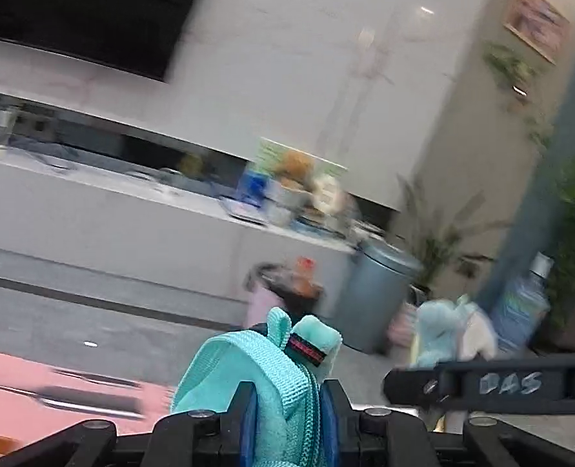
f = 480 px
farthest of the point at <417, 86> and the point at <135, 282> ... The point at <417, 86>.
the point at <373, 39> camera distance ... 1.78 m.
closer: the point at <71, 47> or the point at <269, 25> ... The point at <71, 47>.
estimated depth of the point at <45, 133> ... 1.54 m.
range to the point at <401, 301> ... 1.73 m.
